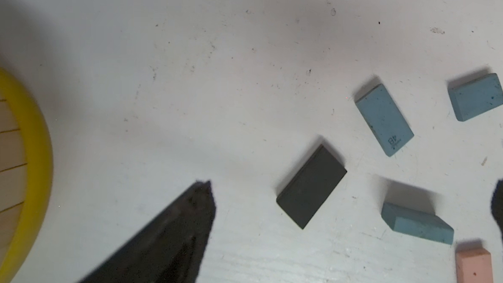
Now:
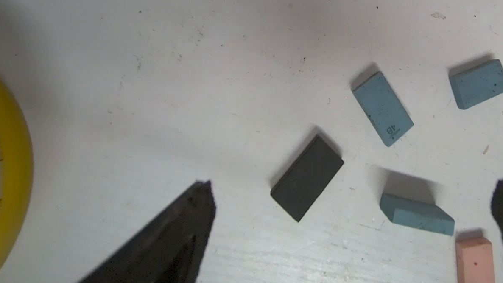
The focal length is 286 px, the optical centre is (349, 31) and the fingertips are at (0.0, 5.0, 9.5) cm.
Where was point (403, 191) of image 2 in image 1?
[404, 201]
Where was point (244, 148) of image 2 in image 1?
[251, 156]
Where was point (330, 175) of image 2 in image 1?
[333, 184]
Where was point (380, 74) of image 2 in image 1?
[382, 86]
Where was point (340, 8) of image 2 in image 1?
[344, 23]
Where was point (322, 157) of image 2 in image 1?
[326, 166]
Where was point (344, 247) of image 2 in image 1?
[347, 256]
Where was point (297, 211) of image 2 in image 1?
[302, 218]
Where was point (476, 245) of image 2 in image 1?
[476, 256]
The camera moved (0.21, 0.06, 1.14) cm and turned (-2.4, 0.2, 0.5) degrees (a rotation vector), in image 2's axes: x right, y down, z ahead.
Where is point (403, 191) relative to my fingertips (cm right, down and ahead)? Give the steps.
Same point in image 1: (404, 201)
Lens distortion: small
With the camera's turn undone = (404, 201) rotated by (2.4, -0.2, -0.5) degrees = (403, 185)
Disparity in y = 185 - 191 = -6 px, too small to triangulate
Depth by eye ~ 20.9 cm
Right of the camera ~ 4.0 cm
Down from the camera ~ 11.0 cm
Offset = (right, down, depth) - fingertips = (4.0, 11.0, 20.9) - (0.0, 5.0, 9.5) = (4.0, 6.0, 11.4) cm
Between the fingers? no
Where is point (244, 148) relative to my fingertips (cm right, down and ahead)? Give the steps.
Same point in image 1: (251, 156)
Lens distortion: small
With the camera's turn undone = (251, 156) rotated by (2.4, -0.2, -0.5) degrees = (253, 143)
Disparity in x = 253 - 244 = 9 px, too small to triangulate
Depth by eye ~ 18.8 cm
Right of the camera ~ -6.9 cm
Down from the camera ~ 7.2 cm
Offset = (right, down, depth) - fingertips = (-6.9, 7.2, 18.8) - (0.0, 5.0, 9.5) = (-6.9, 2.2, 9.3) cm
Between the fingers? no
